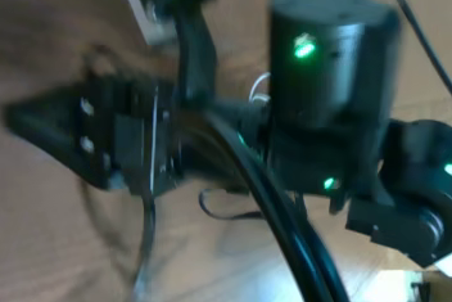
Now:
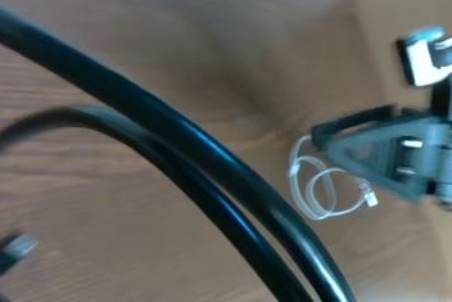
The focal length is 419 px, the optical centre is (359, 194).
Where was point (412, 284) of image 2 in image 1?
[347, 248]
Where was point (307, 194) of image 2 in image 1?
hidden
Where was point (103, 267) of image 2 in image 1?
[13, 170]
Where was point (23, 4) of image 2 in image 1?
out of view
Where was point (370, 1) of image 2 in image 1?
out of view
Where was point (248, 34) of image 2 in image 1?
out of view
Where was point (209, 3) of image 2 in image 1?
out of view
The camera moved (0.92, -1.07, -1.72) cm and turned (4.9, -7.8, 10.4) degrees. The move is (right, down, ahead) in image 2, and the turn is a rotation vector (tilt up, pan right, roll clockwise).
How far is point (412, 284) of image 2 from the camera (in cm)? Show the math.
Match in image 1: (347, 248)
Lens distortion: small
With the camera's turn undone = (347, 248) rotated by (-4.9, 7.8, -10.4) degrees = (418, 281)
Parallax in x = 418 - 412 = 6 px, too small to triangulate
Depth ≈ 86.5 cm
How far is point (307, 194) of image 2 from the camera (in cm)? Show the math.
Match in image 1: hidden, so can't triangulate
Depth ≈ 64.9 cm
